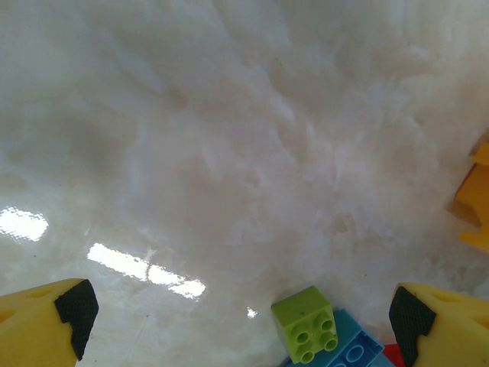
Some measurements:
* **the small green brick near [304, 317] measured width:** 1.3 inches
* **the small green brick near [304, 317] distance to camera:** 6.7 inches
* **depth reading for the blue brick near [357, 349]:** 7.6 inches
